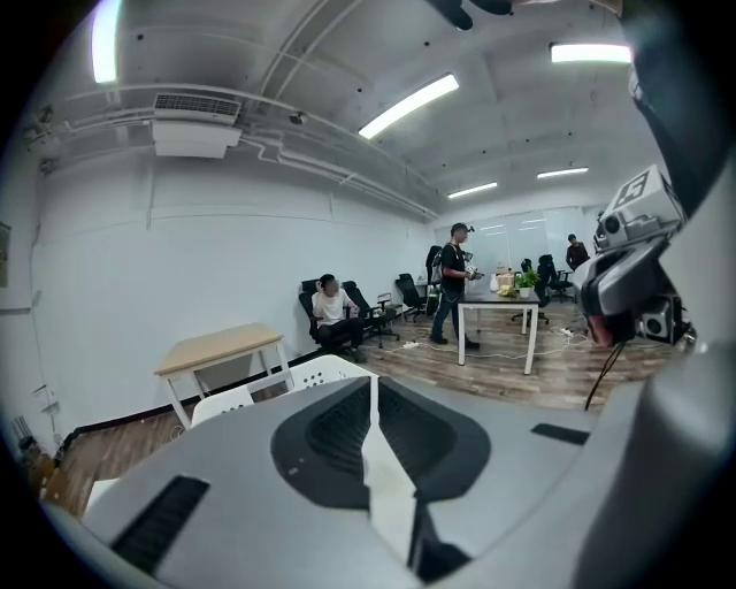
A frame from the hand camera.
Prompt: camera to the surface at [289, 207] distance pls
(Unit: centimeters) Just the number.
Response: 228.2

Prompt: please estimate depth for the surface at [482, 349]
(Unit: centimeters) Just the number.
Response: 197.8

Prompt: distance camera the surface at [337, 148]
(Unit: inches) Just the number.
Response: 88.9

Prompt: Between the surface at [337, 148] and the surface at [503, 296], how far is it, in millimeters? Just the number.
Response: 3069

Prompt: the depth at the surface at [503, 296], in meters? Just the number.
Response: 1.523

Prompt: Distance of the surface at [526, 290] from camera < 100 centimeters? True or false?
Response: false

